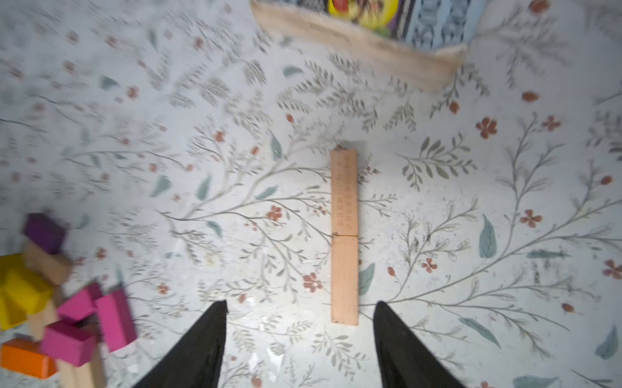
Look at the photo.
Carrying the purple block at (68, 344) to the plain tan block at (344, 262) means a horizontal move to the right in the frame.
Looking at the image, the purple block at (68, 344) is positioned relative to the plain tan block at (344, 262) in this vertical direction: down.
